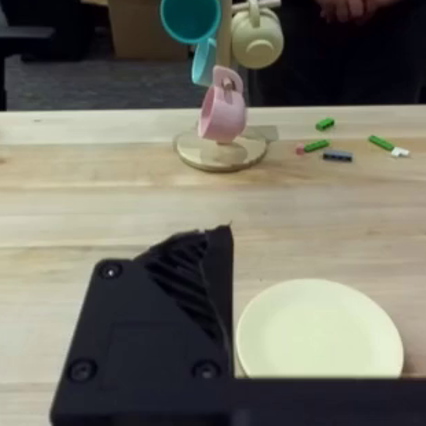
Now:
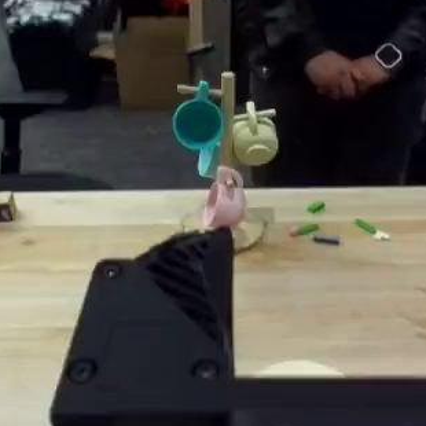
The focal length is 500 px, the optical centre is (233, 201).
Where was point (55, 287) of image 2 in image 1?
[29, 206]
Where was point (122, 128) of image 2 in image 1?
[117, 79]
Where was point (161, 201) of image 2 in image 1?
[151, 120]
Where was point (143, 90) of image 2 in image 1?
[138, 39]
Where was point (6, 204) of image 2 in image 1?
out of view
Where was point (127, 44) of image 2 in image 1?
out of view
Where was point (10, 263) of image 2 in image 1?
out of view
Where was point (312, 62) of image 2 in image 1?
out of view
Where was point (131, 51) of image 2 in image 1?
out of view
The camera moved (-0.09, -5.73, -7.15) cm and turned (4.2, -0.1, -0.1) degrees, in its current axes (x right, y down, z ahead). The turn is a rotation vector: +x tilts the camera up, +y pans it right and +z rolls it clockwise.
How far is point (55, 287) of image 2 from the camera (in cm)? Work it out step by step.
In image 1: (29, 206)
Lens distortion: small
Without the rotation = (29, 206) rotated by (-4.2, 0.1, 0.1) degrees = (29, 242)
Disparity in y = 242 − 287 = -45 px
Pixels from centre = 242 − 201 = 41 px
Depth = (focal length × move down − pixels from centre × move ahead) / disparity = (500 × (-5.73) − 41 × (-7.15)) / (-45) = (-2865 − (-293.15)) / (-45) = -2571.85 / (-45) = 57.2 cm
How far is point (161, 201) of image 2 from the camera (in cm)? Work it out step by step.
In image 1: (151, 120)
Lens distortion: small
Without the rotation = (151, 120) rotated by (-4.2, 0.1, 0.1) degrees = (153, 157)
Disparity in y = 157 − 201 = -44 px
Pixels from centre = 157 − 201 = -44 px
Depth = (focal length × move down − pixels from centre × move ahead) / disparity = (500 × (-5.73) − (-44) × (-7.15)) / (-44) = (-2865 − 314.6) / (-44) = -3179.6 / (-44) = 72.3 cm
